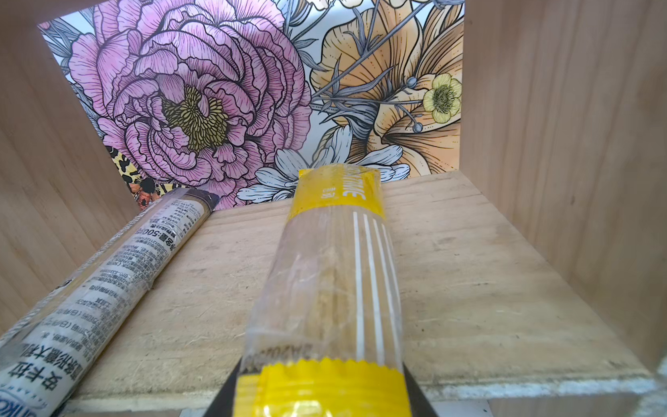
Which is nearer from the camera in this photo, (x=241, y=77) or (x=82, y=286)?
(x=82, y=286)

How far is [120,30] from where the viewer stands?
354mm

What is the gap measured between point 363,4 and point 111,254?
39.1 centimetres

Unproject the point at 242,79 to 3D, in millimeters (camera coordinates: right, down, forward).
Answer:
(-134, -176, 389)

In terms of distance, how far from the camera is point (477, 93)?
0.721 ft

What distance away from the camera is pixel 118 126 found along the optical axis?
0.407m

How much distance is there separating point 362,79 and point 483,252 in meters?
0.303

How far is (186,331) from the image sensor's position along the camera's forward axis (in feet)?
0.557

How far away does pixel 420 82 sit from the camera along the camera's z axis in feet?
1.329

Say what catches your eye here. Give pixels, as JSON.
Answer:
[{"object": "yellow-ended bag", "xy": [331, 276]}]

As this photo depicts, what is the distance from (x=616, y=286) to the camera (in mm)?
122

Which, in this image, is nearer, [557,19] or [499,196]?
[557,19]

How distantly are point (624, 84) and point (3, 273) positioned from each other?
0.375m

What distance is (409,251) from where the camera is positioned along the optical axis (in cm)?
19.5

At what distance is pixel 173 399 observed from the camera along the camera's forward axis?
0.138 metres

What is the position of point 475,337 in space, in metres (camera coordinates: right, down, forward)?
(0.069, 0.058, 0.135)

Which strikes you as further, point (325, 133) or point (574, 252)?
point (325, 133)

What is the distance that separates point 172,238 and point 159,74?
0.272 meters
